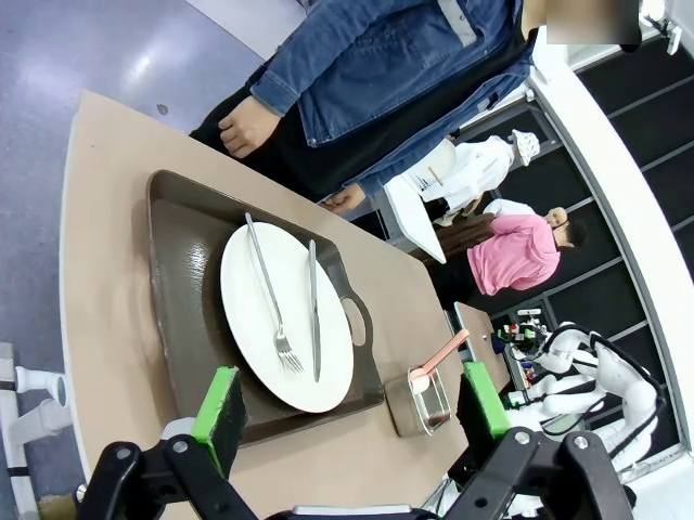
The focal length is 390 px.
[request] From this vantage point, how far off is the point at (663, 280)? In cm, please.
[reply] 310.6 cm
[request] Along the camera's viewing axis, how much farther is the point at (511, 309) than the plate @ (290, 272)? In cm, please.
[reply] 375.3 cm
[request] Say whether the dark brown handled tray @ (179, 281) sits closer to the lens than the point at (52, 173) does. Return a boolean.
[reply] true
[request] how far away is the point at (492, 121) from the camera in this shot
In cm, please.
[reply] 432.2 cm
